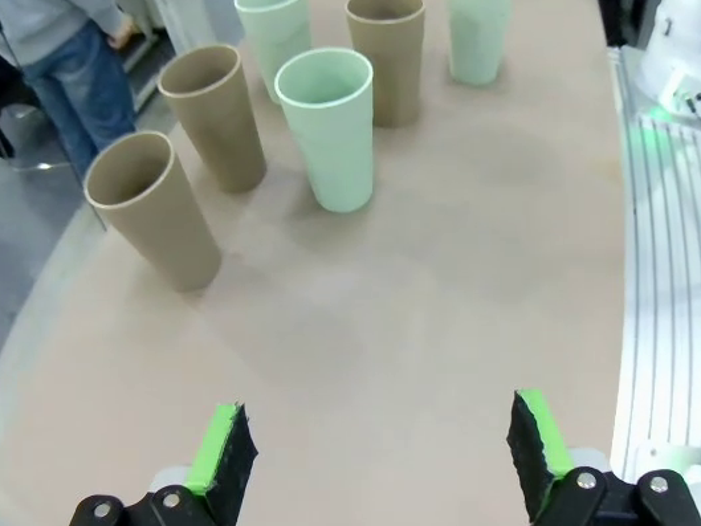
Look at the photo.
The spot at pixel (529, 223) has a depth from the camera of 49.9 cm.
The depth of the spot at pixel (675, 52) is 68.4 cm.
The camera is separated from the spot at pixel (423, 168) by 55.0 cm.
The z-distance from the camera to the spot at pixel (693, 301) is 57.3 cm.
